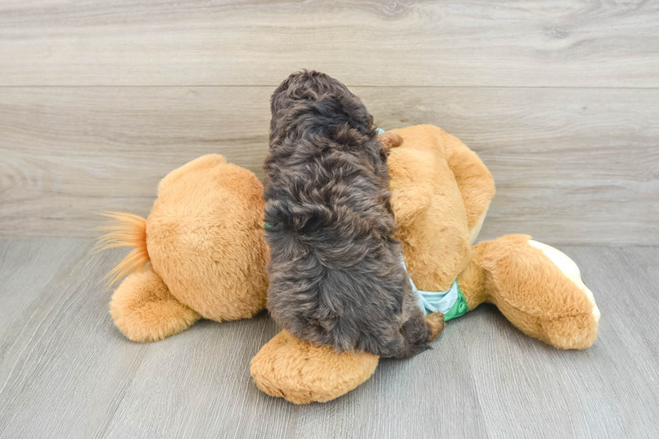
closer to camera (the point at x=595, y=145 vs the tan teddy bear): tan teddy bear
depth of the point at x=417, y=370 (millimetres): 522
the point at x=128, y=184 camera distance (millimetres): 704
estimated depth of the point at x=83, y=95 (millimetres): 653
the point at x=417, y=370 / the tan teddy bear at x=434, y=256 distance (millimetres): 105
